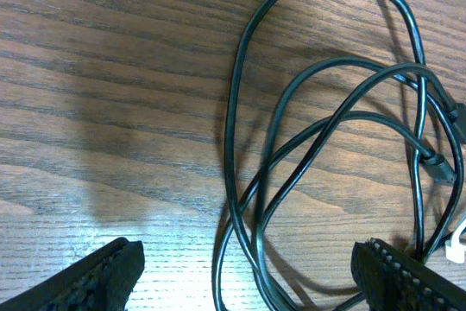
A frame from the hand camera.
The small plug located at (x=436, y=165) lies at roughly 175 mm from the camera.
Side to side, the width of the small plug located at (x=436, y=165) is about 13 mm.
